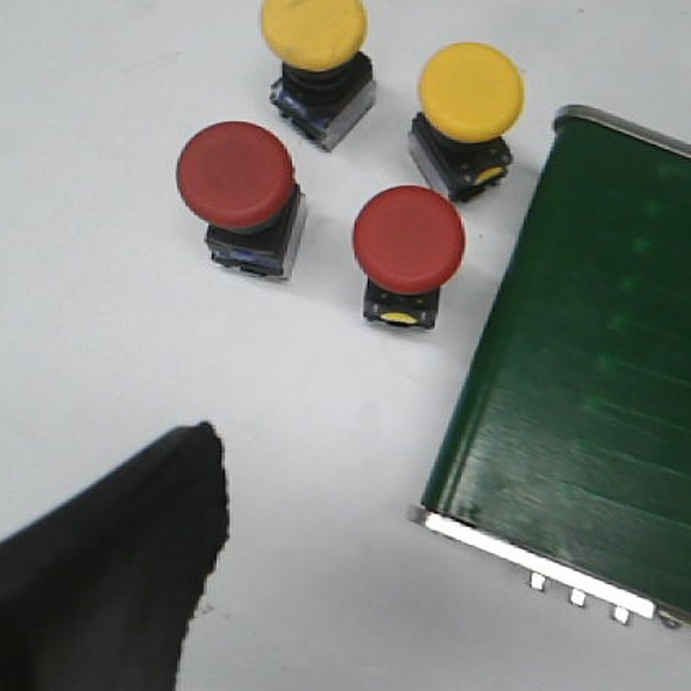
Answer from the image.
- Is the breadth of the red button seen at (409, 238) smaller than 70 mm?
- Yes.
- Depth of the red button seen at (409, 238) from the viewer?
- 270 mm.
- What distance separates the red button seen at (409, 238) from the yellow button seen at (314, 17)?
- 91 mm.
